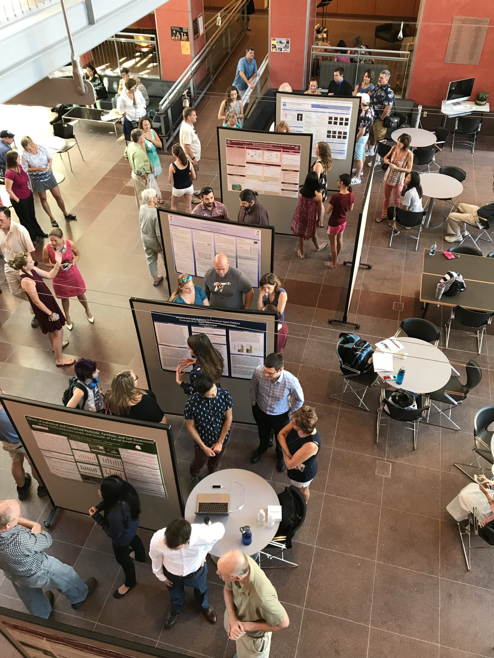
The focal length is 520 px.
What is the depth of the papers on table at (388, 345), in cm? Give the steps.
Endpoints: (375, 343), (404, 348)
Actual size ≈ 31.4 cm
Size in the image = √((404 - 375)² + (348 - 343)²) = 29 px
Distance = focal length × actual size / size in the image = 520 × 31.4 / 29 = 563.0 cm
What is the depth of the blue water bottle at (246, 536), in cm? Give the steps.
Endpoints: (245, 525), (248, 545)
Actual size ≈ 15.0 cm
Size in the image = √((248 - 245)² + (545 - 525)²) = 20 px
Distance = focal length × actual size / size in the image = 520 × 15.0 / 20 = 390.0 cm
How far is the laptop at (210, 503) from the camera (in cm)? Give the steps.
Endpoints: (196, 503), (229, 503)
Actual size ≈ 25.6 cm
Size in the image = 229 - 196 = 33 px
Distance = focal length × actual size / size in the image = 520 × 25.6 / 33 = 403.4 cm
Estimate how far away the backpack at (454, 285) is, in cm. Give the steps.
Endpoints: (454, 271), (454, 296)
Actual size ≈ 29.1 cm
Size in the image = 296 - 271 = 25 px
Distance = focal length × actual size / size in the image = 520 × 29.1 / 25 = 605.3 cm
